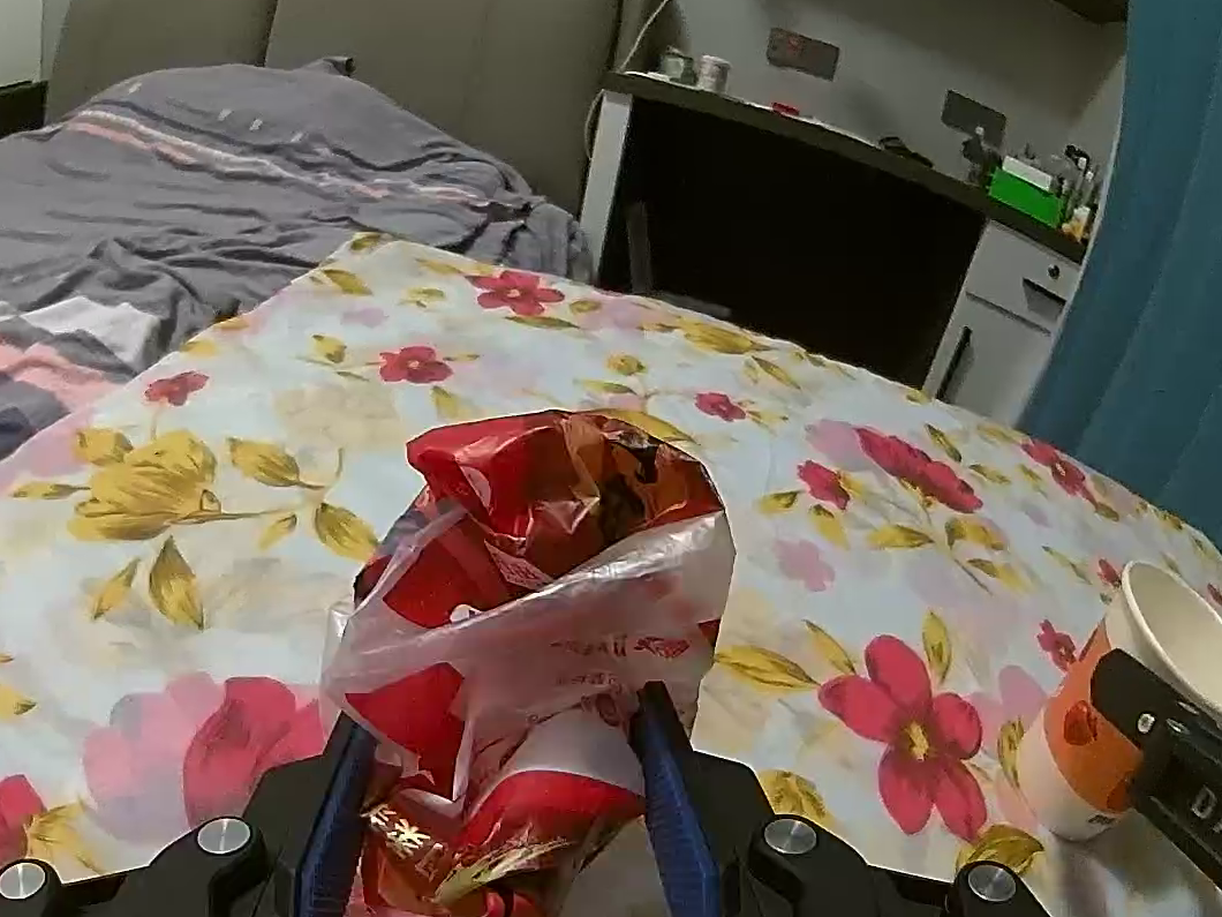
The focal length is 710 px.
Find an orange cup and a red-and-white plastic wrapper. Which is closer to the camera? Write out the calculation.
Orange cup: pixel (1077, 764), depth: about 16.3 cm
Red-and-white plastic wrapper: pixel (558, 571), depth: about 9.8 cm
Compare the depths: 9.8 < 16.3
Closer to the camera: red-and-white plastic wrapper
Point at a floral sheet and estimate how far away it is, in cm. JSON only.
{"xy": [77, 664], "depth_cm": 18.0}
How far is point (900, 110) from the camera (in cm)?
128.8
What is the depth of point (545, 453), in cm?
9.9
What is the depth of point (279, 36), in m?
1.370
